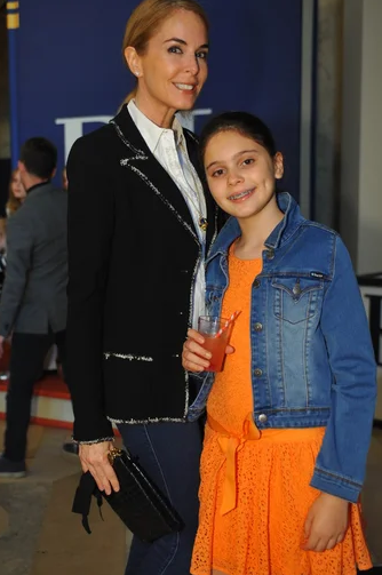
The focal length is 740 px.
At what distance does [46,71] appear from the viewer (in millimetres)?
4557

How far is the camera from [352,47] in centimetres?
463

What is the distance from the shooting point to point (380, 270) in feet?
15.5

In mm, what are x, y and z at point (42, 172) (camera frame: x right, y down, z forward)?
(-736, -574, 3666)

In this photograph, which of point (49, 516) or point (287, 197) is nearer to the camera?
point (287, 197)

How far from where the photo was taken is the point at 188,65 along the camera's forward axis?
1633 mm

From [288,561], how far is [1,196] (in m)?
8.74

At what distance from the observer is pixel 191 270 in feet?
5.38

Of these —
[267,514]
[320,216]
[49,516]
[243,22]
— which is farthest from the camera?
[320,216]

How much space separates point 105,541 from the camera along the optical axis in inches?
113

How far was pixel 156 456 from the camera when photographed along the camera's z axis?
64.6 inches

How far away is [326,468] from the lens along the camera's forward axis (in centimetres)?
144

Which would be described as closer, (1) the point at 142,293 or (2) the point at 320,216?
(1) the point at 142,293

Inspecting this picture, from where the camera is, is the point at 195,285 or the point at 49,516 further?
the point at 49,516

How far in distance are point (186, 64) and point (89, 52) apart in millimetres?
3015

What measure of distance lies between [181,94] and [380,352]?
2869 mm

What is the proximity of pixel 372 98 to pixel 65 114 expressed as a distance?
6.18ft

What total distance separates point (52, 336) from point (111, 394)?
7.06 ft

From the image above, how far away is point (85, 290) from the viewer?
155 cm

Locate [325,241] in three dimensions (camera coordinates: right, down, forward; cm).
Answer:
(27, -9, 149)

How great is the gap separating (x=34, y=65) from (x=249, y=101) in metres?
1.45

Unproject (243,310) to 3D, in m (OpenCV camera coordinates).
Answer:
(0.11, 0.05, 1.56)

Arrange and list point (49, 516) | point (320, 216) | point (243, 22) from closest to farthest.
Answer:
1. point (49, 516)
2. point (243, 22)
3. point (320, 216)
